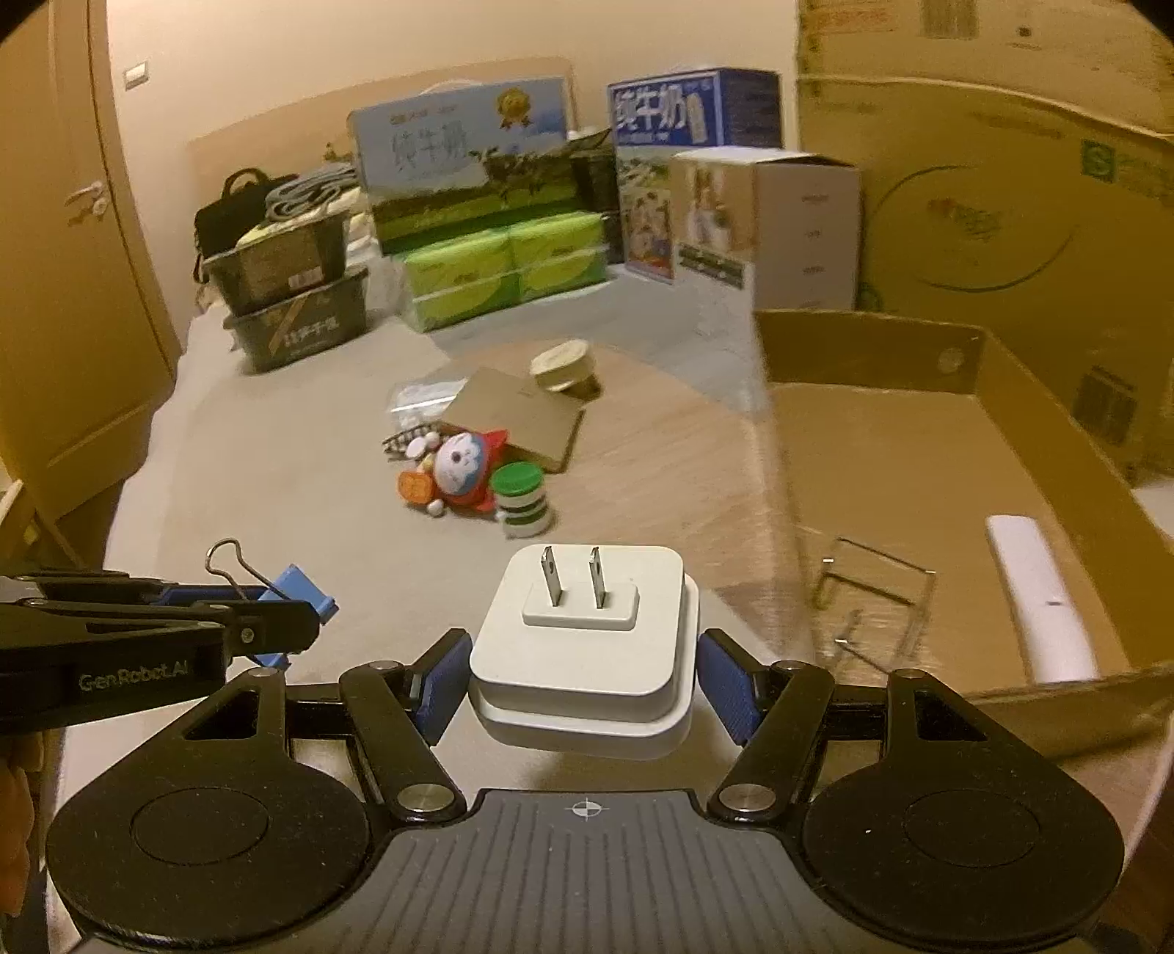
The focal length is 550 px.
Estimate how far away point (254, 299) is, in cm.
55.1
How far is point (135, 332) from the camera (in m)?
1.24
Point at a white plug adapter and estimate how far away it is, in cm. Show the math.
Pixel: (585, 647)
Opposite edges: (477, 638), (694, 657)
Size in pixels = sqrt((694 - 477)**2 + (657 - 638)**2) = 218 px
Real size ~ 5.1 cm
Depth = focal length * real size / size in pixels = 550 * 5.1 / 218 = 12.9 cm
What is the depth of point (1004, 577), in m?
0.24
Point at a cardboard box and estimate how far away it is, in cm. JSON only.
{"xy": [670, 114], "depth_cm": 49.6}
